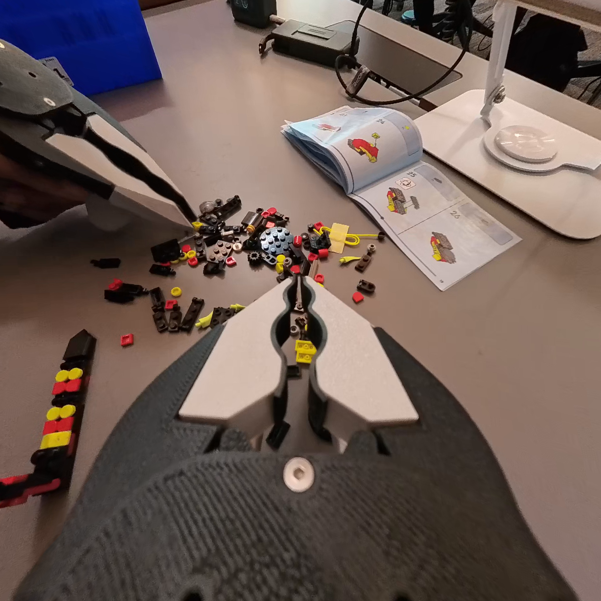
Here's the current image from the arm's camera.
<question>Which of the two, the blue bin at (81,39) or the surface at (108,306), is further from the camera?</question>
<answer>blue bin at (81,39)</answer>
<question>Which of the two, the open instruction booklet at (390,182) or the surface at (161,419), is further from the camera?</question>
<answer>open instruction booklet at (390,182)</answer>
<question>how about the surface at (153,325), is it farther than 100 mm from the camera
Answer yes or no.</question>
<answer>yes</answer>
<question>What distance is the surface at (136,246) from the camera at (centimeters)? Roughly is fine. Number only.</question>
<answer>24</answer>
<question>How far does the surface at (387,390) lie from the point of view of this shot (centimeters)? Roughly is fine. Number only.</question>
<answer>7</answer>
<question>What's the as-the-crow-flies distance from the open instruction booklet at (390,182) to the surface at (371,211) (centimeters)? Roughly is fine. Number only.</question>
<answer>5</answer>
